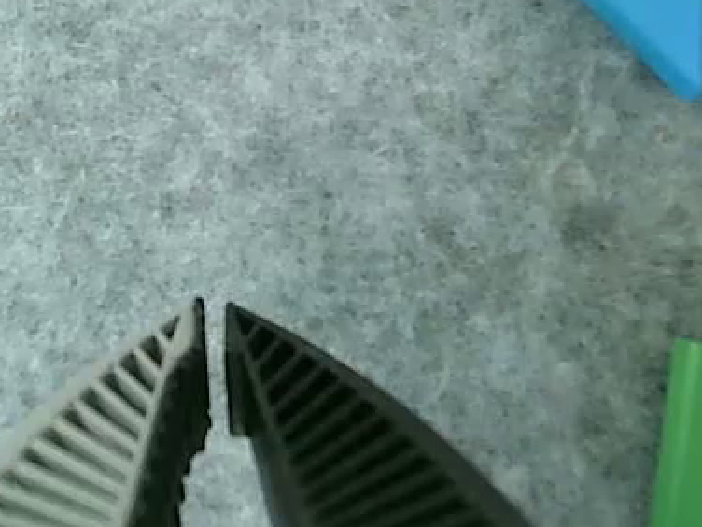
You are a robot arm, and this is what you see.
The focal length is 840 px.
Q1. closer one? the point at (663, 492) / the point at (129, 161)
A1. the point at (663, 492)

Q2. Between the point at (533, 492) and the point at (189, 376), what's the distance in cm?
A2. 6.8 cm

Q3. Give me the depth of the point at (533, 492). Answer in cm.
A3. 14.8 cm

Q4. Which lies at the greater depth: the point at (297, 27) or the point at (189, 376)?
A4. the point at (297, 27)

